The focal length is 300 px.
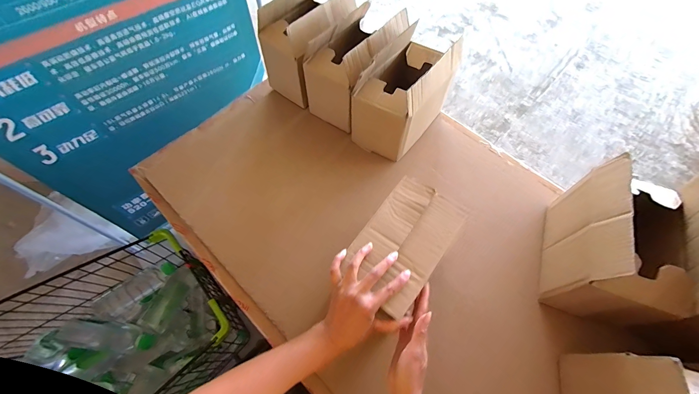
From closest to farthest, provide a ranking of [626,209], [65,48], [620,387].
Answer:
[620,387], [626,209], [65,48]

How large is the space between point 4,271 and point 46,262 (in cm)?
22.2

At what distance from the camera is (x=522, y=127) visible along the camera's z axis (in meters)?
1.803

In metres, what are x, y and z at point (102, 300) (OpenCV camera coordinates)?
(-0.606, 0.254, 0.731)

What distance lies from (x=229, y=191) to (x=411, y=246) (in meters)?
0.442

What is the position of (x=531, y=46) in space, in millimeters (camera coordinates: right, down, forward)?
(1279, -1057, 2091)

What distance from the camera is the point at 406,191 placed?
0.529 m

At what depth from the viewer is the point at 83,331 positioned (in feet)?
2.424

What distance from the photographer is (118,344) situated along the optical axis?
751 mm

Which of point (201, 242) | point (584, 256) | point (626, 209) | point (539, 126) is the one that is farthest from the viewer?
point (539, 126)

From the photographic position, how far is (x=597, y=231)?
484 millimetres

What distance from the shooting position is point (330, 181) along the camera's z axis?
0.752 meters

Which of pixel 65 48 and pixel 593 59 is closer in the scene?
pixel 65 48

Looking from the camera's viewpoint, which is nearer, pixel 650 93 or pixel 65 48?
pixel 65 48

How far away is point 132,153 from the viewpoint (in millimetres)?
1014

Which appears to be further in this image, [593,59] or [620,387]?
[593,59]

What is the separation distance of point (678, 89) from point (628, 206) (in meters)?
2.371

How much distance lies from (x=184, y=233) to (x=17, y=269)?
1.364 metres

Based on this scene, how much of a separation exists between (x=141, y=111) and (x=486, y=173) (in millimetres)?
1035

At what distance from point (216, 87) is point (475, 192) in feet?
3.032

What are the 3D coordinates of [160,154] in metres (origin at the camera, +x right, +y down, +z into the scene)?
(-0.468, -0.106, 0.737)

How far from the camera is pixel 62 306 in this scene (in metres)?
0.707

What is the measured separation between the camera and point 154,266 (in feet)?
2.550
